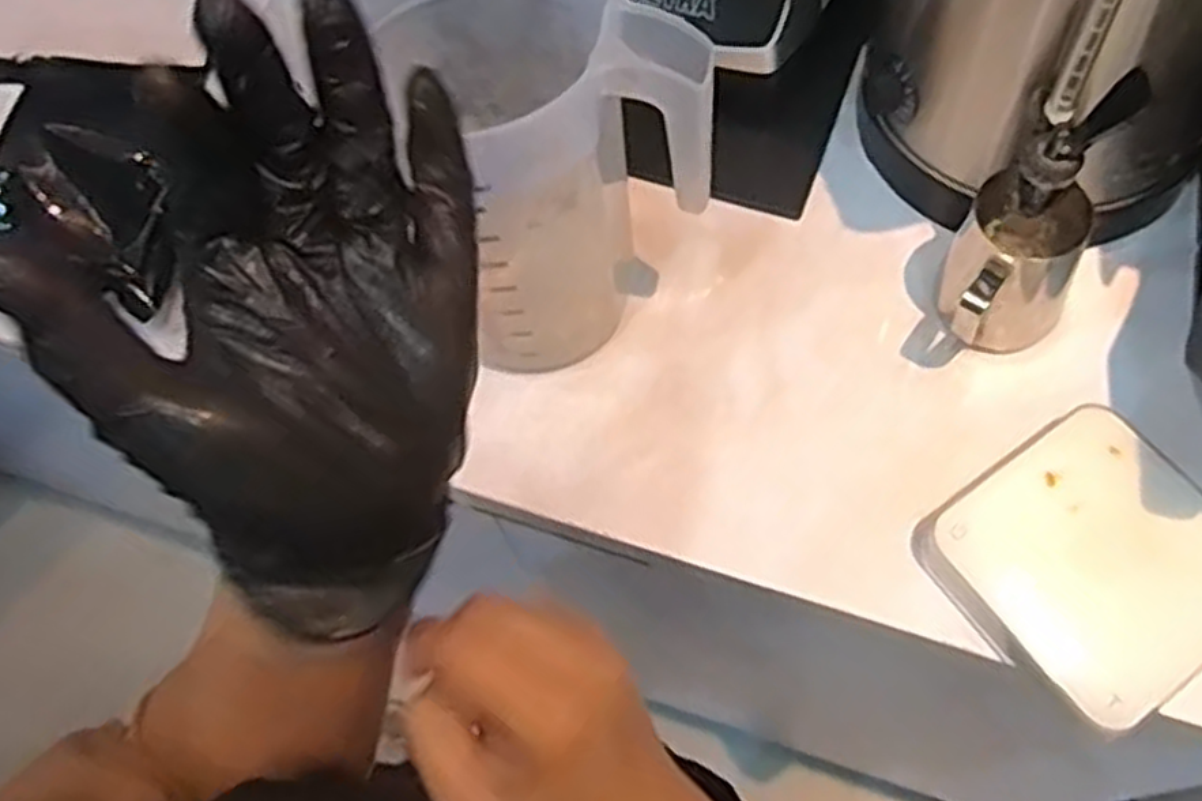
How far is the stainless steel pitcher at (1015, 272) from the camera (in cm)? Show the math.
Edge pixels: (1072, 182), (1010, 353)
Real size ≈ 12.2 cm
Apparent size = √((1072 − 1010)² + (353 − 182)²) = 182 px
Focal length ≈ 960 px
Distance from the camera = focal length × real size / apparent size = 960 × 12.2 / 182 = 64.4 cm
